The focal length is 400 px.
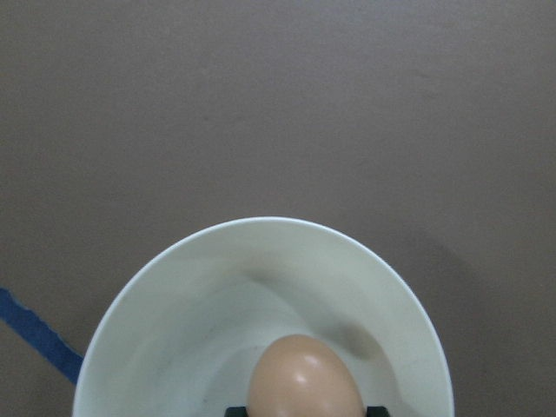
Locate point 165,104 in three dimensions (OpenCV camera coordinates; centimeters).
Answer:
(-5.6, -5.3, 20.1)

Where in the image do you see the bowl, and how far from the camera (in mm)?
[261, 287], 181 mm

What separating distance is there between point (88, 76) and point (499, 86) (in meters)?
0.225

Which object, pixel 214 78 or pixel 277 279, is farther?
pixel 214 78

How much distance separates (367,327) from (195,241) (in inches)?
3.24

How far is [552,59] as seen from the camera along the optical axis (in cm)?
24.4

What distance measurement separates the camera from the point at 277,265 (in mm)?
177

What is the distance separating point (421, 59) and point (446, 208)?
0.289ft

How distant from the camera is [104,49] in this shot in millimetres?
205

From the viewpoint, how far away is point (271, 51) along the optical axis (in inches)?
8.58

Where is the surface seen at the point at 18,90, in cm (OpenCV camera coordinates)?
(-12.4, -5.8, 19.3)

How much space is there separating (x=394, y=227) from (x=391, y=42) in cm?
10.9

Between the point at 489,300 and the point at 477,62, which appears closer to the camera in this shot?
the point at 489,300

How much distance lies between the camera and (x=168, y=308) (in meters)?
0.162

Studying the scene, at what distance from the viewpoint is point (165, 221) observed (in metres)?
0.186

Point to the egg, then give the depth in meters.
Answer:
(303,379), 0.148 meters

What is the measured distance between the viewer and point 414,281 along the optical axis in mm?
195

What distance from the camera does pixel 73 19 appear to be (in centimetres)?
20.7

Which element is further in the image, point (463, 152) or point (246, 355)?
point (463, 152)
